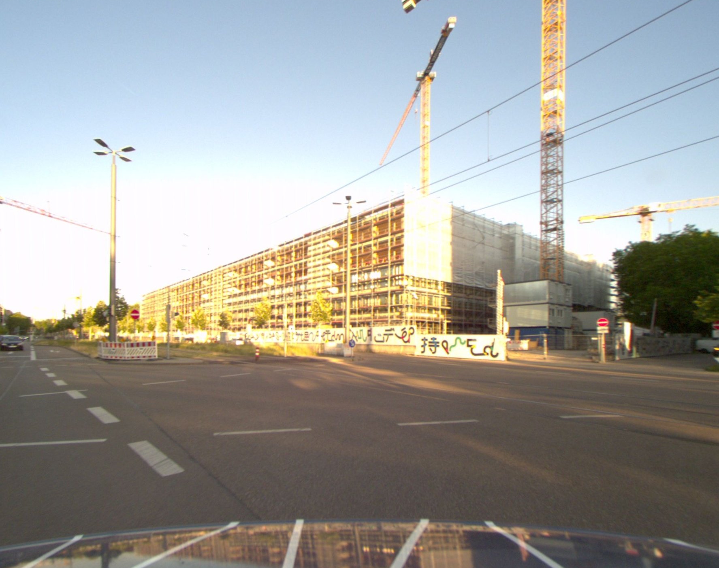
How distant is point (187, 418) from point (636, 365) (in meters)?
30.3

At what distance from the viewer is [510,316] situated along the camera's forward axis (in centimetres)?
5074

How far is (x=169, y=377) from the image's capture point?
12389 mm

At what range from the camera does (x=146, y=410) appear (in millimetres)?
6865

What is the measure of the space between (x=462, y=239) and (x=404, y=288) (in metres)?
15.8

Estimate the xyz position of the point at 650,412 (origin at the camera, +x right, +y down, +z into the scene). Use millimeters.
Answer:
(6235, 2866, 8889)

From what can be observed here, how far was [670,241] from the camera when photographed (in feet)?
257

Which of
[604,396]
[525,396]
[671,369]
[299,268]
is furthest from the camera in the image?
[299,268]

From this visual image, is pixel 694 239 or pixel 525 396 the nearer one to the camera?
pixel 525 396

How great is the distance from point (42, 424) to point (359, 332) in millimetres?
39685

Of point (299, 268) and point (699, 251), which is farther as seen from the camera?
point (699, 251)

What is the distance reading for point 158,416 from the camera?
6455 millimetres

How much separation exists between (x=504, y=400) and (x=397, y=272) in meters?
44.7

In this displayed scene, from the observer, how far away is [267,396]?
906 centimetres

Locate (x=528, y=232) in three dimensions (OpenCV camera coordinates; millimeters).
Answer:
(30778, -8982, 77690)

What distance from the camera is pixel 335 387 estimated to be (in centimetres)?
1150

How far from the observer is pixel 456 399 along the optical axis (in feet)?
31.9

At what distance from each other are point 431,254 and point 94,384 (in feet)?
160

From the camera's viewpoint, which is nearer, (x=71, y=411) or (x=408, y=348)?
(x=71, y=411)

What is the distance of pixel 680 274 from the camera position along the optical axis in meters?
73.8

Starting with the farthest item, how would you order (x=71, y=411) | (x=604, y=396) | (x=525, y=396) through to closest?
1. (x=604, y=396)
2. (x=525, y=396)
3. (x=71, y=411)

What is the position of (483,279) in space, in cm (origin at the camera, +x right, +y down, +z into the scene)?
(1936, -27, 6477)

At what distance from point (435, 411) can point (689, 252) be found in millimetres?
86626
